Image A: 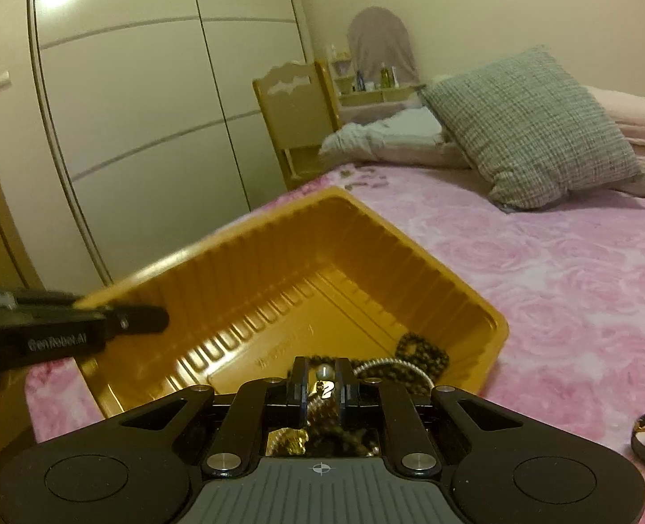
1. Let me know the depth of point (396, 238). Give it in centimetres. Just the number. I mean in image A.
29.7
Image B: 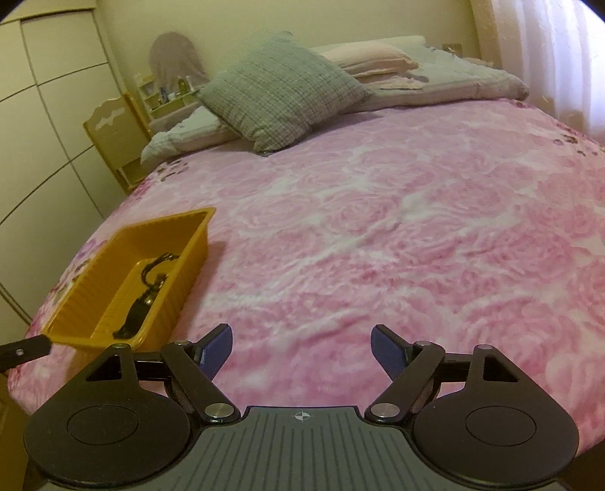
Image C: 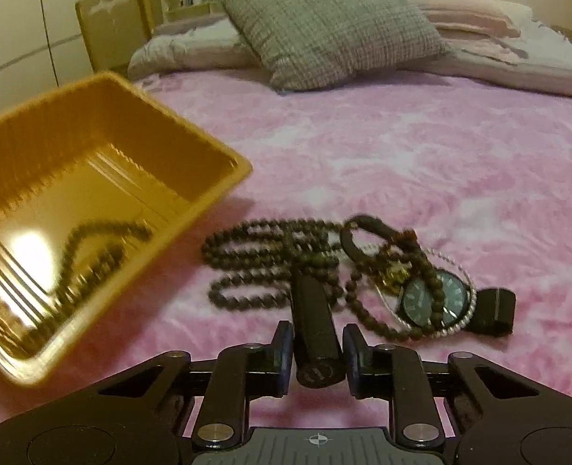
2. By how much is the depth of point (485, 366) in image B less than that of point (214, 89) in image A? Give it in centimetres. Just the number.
148.6
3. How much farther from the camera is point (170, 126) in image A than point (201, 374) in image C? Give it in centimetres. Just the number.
131.6
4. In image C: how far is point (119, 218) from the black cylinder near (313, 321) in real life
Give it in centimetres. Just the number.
23.7
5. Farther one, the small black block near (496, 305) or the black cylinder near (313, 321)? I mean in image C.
small black block
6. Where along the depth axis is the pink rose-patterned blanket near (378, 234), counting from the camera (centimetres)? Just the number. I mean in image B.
37.2
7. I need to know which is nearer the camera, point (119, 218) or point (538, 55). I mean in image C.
point (119, 218)
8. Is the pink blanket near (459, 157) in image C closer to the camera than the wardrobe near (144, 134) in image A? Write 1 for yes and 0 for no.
1
